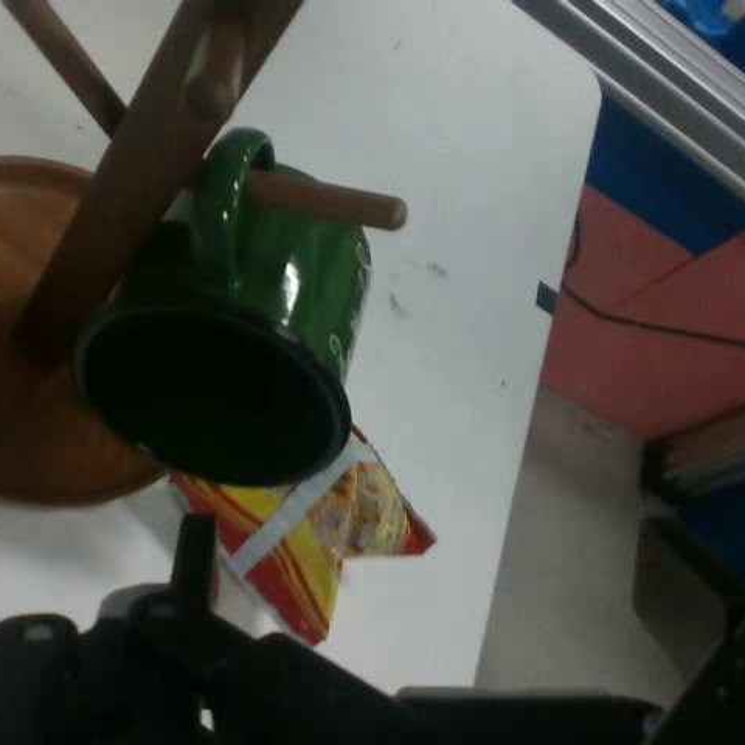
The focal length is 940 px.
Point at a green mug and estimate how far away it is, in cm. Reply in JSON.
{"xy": [213, 357], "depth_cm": 34.7}
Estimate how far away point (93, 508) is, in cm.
37.4
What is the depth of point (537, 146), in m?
0.588
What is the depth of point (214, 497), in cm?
36.5
